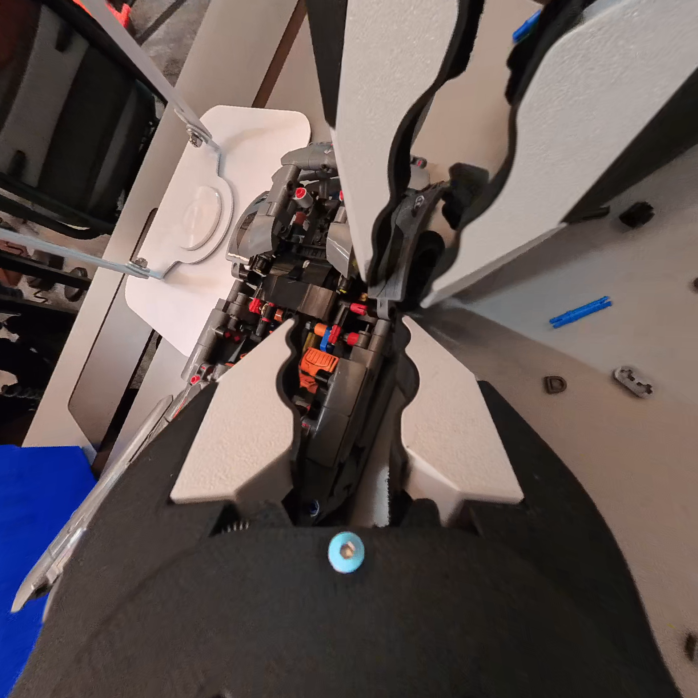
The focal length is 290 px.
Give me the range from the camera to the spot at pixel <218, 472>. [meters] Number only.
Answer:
0.066
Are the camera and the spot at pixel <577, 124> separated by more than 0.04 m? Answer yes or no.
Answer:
yes
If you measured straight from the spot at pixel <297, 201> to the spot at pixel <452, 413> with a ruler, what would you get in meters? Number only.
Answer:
0.145
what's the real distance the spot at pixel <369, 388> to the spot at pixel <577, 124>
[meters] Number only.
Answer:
0.110
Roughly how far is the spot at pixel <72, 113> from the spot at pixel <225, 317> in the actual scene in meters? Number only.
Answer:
1.063
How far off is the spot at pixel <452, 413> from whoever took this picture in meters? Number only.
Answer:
0.081
